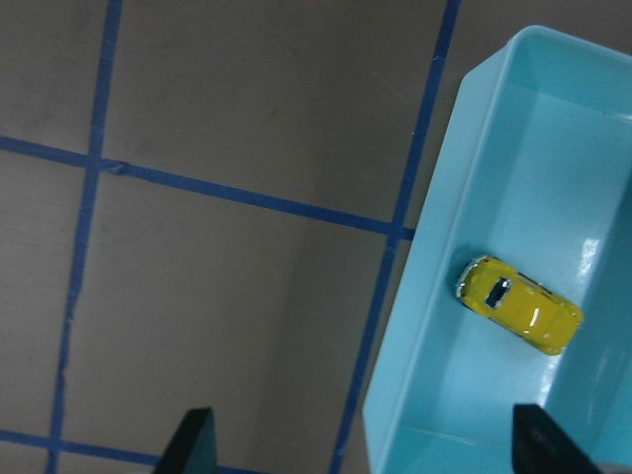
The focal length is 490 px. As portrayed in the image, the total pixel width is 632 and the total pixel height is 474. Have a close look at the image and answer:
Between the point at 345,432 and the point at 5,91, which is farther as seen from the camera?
the point at 345,432

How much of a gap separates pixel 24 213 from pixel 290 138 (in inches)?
8.36

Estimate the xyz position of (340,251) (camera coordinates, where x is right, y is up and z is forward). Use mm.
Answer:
(20, -12, 393)

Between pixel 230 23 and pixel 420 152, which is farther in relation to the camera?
pixel 420 152

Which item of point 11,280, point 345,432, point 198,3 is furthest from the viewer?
point 345,432

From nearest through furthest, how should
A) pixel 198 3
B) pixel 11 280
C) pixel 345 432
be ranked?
pixel 198 3, pixel 11 280, pixel 345 432

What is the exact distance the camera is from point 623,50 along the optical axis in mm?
369

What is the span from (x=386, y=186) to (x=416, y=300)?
0.329 ft

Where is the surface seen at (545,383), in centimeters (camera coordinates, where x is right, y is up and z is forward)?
(20.1, -12.8, 42.0)

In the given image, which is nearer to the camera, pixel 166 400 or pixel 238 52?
pixel 238 52

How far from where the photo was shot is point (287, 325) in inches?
15.93

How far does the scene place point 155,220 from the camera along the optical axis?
0.383 meters

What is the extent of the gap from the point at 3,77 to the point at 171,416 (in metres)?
0.296

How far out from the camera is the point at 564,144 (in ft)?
1.244

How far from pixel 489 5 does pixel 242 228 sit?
0.826 feet

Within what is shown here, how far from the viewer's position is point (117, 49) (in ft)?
1.167

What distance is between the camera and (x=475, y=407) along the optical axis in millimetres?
423

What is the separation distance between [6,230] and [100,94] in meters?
0.130

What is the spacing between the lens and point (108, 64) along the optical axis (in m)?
0.358

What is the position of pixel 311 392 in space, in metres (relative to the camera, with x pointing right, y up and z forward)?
(-0.004, -0.134, 0.418)

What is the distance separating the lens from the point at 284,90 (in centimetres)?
36.6

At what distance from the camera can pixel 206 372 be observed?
41.1 centimetres

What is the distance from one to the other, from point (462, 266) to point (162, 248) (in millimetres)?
242
